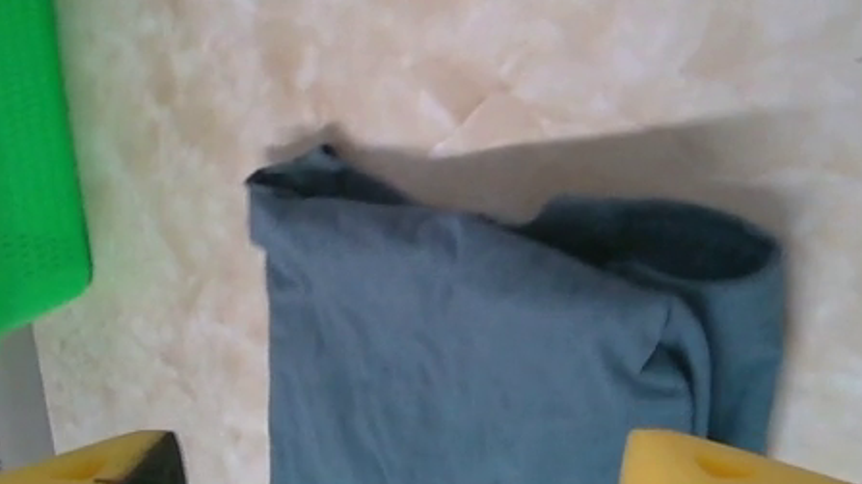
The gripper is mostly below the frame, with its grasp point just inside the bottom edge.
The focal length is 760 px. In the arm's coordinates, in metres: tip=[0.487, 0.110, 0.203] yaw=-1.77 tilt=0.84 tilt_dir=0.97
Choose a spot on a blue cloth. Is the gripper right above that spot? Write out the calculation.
Blue cloth: pixel (467, 365)
Where the gripper would land: (858, 229)
Offset right in the picture ≈ -0.127 m
Offset up in the picture ≈ -0.072 m
Picture right, in the arm's axes = (cos(yaw), sin(yaw)) = (cos(-1.77), sin(-1.77)) = (-0.198, -0.980)
Picture up, in the arm's axes = (-sin(yaw), cos(yaw)) = (0.980, -0.198)
Move = offset right * picture right + offset up * picture up = -0.127 * (-0.198, -0.980) + (-0.072) * (0.980, -0.198) = (-0.045, 0.139) m
Goal = tip + move = (0.487, 0.110) + (-0.045, 0.139) = (0.442, 0.249) m
Length of the move = sqrt((-0.045)^2 + 0.139^2) = 0.146 m
Lined up (within 0.02 m)? 0.146 >= 0.02, so no
